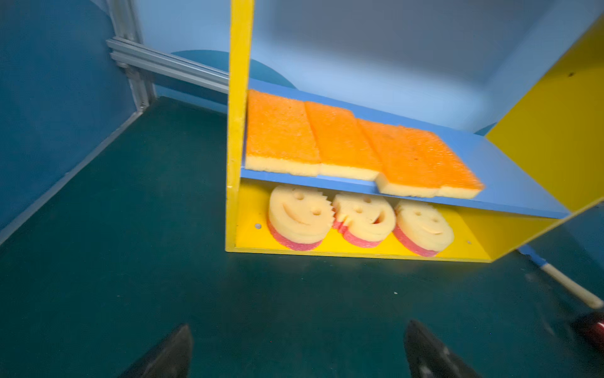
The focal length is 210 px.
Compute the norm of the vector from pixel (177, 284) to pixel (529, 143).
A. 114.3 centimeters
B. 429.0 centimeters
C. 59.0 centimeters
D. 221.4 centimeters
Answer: C. 59.0 centimeters
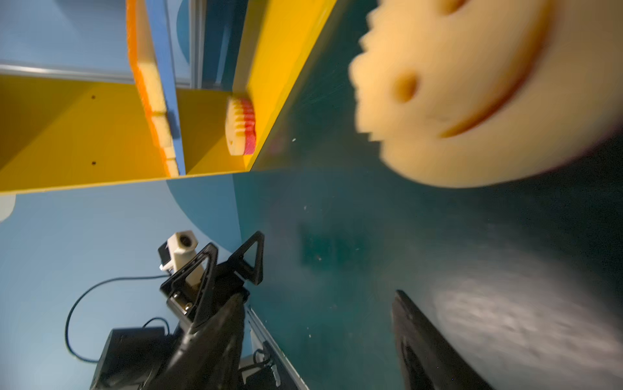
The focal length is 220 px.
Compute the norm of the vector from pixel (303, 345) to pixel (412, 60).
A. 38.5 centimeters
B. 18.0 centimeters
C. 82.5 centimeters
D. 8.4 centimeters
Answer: A. 38.5 centimeters
